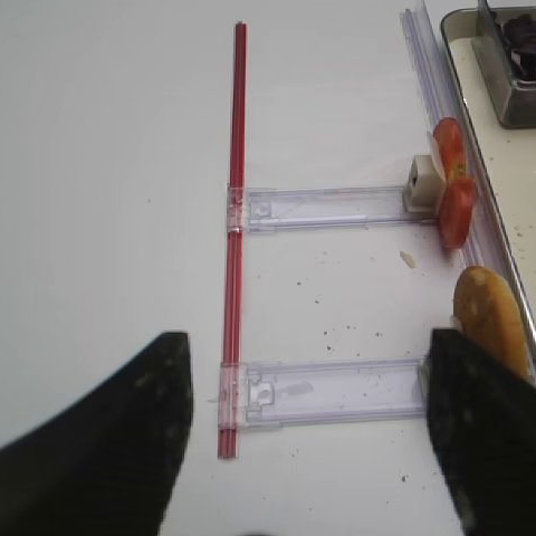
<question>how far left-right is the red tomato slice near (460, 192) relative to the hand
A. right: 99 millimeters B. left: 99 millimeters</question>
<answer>A. right: 99 millimeters</answer>
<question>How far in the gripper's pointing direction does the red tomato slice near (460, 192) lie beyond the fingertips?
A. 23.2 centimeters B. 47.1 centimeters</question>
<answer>A. 23.2 centimeters</answer>
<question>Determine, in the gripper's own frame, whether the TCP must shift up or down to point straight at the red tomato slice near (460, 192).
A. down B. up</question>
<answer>A. down</answer>
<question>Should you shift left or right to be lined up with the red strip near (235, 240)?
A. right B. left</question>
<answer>B. left</answer>
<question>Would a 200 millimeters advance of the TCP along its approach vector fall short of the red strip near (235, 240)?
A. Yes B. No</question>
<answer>A. Yes</answer>
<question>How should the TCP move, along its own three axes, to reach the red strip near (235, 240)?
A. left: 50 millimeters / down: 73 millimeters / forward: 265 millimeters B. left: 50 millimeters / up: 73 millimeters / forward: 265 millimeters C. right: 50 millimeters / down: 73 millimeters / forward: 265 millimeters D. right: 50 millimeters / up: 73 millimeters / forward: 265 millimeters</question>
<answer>A. left: 50 millimeters / down: 73 millimeters / forward: 265 millimeters</answer>
